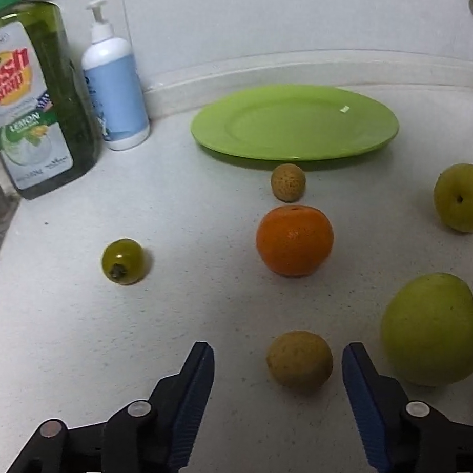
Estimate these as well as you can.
What's the minimum gripper opening that fits around the dull brownish-yellow round fruit @ 300,356? Reply in plain English. For the dull brownish-yellow round fruit @ 300,356, the width is 0.028 m.
Next: the green plate or the dull brownish-yellow round fruit @ 300,356, which is closer to the camera? Reply in plain English. When the green plate and the dull brownish-yellow round fruit @ 300,356 are compared by distance to the camera, the closer is the dull brownish-yellow round fruit.
Could you estimate how far the dish soap bottle @ 108,65 is from the camera? Reply in plain English. In this image, the depth of the dish soap bottle @ 108,65 is roughly 0.242 m.
